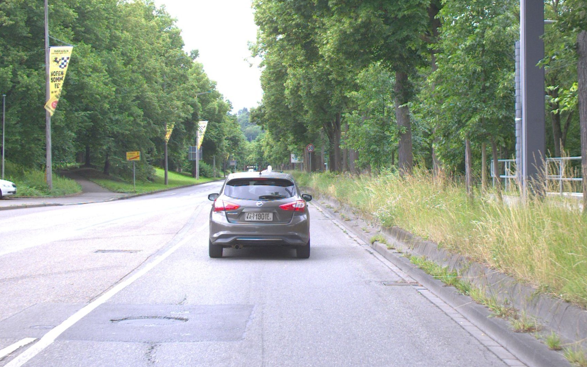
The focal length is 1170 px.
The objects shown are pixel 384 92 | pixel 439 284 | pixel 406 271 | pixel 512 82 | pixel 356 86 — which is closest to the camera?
pixel 439 284

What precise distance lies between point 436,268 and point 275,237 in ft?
12.7

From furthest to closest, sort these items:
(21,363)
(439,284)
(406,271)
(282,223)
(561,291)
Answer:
1. (282,223)
2. (406,271)
3. (439,284)
4. (561,291)
5. (21,363)

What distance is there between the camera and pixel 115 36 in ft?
254

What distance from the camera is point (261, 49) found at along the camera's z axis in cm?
6554

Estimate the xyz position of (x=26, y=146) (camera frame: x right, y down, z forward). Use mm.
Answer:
(-14125, -1969, 62110)

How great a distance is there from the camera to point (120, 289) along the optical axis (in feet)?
49.1

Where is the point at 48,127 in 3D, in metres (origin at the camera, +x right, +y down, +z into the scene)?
(-13.21, -2.98, 63.19)

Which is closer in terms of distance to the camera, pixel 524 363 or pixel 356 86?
pixel 524 363

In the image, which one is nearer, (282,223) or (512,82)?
(282,223)

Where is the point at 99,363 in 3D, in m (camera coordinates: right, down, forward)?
(-1.52, 1.39, 9.15)

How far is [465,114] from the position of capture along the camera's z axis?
82.8 feet

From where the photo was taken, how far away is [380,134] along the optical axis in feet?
158

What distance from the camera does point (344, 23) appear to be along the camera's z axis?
37504 millimetres

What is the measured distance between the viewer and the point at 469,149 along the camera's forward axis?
26.9 m

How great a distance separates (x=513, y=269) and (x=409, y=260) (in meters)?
5.70

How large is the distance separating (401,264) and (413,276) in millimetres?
1982

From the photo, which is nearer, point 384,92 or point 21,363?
point 21,363

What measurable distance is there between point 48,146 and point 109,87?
4836 mm

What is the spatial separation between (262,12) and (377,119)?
52.0ft

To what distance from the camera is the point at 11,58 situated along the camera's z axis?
61876mm

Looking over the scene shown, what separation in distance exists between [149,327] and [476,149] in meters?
15.4

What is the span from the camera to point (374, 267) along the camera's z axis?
18805 millimetres
